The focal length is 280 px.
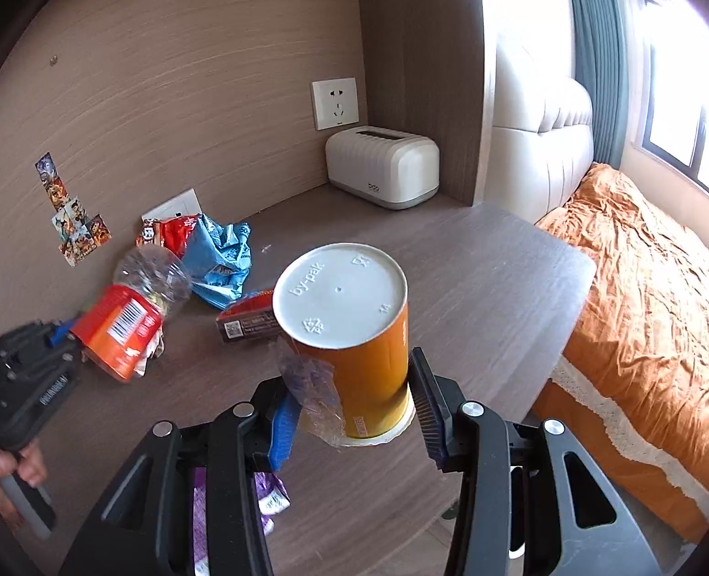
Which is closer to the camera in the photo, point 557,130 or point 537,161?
point 537,161

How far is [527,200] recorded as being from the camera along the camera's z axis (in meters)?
0.571

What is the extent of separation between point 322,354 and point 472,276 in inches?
9.81

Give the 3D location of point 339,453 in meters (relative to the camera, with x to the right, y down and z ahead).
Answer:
(-0.010, 0.111, 0.165)

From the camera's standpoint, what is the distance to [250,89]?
30.0cm

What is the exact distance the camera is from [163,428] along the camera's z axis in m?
0.061

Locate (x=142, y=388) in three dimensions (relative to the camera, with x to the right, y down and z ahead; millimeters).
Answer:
(-207, 97, 203)

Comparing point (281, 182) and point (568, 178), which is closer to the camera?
point (281, 182)

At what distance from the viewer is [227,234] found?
256mm

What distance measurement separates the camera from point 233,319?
20.8 cm

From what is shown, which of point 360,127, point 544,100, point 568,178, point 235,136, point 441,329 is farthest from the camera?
point 568,178

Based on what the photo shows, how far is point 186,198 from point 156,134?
0.105 m

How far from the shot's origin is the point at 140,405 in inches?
7.42

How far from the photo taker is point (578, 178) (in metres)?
0.957

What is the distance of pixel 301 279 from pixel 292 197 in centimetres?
40.6

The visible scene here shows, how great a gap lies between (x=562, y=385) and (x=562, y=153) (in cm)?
75.3

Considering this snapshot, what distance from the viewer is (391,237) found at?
0.338 meters

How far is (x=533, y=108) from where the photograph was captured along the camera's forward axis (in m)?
0.474

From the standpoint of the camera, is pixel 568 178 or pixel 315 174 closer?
pixel 315 174

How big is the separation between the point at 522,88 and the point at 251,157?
58.6 centimetres

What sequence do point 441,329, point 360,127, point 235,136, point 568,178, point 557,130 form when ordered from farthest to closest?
point 568,178 > point 557,130 > point 360,127 > point 235,136 > point 441,329

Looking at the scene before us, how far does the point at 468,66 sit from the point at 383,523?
46.5 cm

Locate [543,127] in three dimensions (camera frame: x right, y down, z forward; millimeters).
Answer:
(529, -455, 562)
